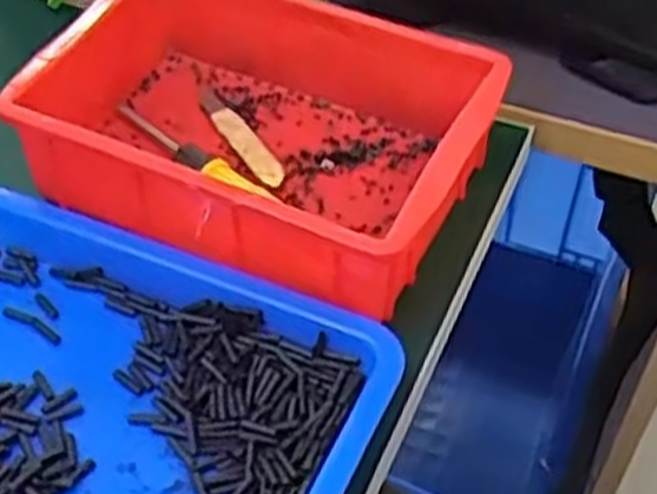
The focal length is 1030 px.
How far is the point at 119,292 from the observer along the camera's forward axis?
0.447m

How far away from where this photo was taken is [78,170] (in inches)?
17.68

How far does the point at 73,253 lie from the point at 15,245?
30 mm

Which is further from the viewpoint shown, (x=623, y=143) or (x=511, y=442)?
(x=511, y=442)

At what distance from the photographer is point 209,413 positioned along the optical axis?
15.77 inches

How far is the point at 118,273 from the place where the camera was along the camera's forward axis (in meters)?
0.448

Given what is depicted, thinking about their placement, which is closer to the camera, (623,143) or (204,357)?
(204,357)

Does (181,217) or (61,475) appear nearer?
(61,475)

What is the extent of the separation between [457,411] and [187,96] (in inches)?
27.82

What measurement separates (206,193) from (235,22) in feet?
0.476

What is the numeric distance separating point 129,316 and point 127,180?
58 millimetres

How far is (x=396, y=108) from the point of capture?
1.694 ft

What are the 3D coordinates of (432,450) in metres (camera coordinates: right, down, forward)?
(0.115, 0.226, 1.154)

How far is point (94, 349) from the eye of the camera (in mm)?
426

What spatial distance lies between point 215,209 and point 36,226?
9.1cm

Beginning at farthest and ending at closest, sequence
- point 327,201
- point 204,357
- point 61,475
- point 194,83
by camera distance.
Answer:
point 194,83 > point 327,201 > point 204,357 > point 61,475

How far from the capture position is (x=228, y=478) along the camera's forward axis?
1.257 feet

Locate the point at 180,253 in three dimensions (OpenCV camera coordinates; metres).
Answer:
(-0.063, 0.003, 0.438)

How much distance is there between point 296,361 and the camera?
41.7cm

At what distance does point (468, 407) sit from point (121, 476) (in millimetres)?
809

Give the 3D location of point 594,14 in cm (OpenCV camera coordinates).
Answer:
(12.9, -11.4, 51.8)

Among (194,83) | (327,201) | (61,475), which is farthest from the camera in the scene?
(194,83)

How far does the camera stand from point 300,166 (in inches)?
19.83
